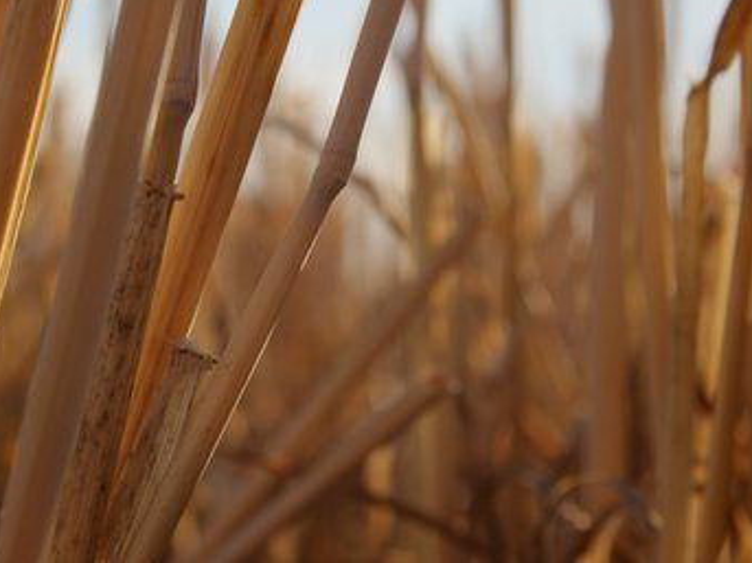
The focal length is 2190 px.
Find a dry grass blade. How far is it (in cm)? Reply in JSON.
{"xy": [334, 386], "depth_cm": 51.5}
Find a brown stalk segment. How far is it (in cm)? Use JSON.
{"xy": [610, 279], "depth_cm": 46.3}
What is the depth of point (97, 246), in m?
0.305
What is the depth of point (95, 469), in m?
0.320
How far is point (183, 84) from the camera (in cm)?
31.6
